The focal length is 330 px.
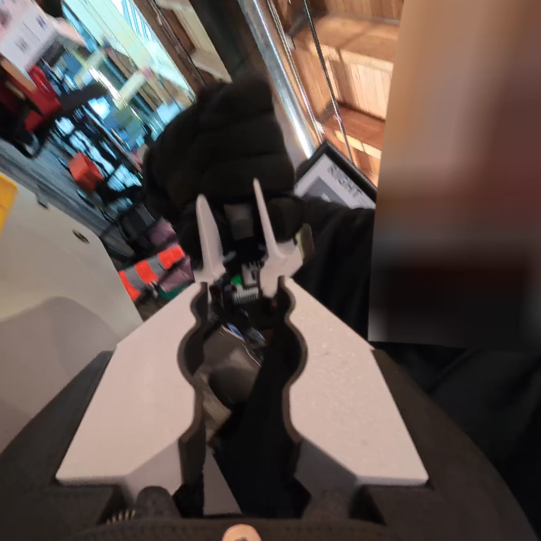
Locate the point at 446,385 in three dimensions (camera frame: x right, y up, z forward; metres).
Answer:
(0.163, -0.110, 0.312)

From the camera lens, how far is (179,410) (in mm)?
70

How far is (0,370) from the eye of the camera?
23.3 centimetres

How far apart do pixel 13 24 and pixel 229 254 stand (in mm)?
1702

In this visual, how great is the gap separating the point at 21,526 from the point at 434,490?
0.072 m

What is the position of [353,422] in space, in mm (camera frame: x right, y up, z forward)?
(18, -34, 70)

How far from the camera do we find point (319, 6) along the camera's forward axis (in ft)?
13.835

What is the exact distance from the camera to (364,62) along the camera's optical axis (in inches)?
142.27

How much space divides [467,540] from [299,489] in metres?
0.325

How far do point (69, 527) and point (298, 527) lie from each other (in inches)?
1.48

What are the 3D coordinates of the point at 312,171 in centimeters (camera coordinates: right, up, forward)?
(8.9, 21.7, 80.6)

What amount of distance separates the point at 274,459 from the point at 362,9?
4483mm

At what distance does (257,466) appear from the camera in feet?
1.157

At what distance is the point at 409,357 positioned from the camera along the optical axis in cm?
34.4

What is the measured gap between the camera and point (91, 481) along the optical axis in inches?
2.13

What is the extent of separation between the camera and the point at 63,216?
0.634 metres

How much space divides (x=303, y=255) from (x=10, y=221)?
442mm

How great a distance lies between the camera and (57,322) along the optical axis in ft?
1.131
